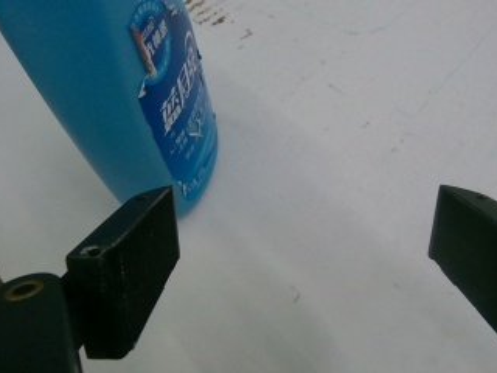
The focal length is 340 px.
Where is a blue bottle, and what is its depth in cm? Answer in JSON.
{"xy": [107, 53], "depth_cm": 10.7}
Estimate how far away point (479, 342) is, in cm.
16.1
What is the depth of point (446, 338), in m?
0.162
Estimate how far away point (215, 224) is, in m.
0.195
